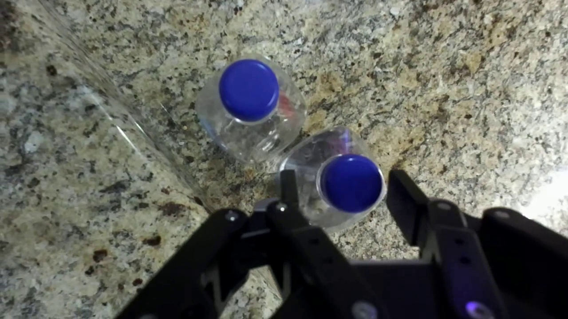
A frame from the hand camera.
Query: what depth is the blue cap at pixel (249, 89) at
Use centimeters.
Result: Estimated at 15.9 cm.
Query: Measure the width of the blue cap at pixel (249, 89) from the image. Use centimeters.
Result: It's about 2.9 cm across.
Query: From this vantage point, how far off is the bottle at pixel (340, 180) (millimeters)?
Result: The camera is 162 mm from the bottle at pixel (340, 180).
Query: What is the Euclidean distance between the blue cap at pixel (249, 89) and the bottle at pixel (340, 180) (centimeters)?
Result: Straight line: 6.3 cm.
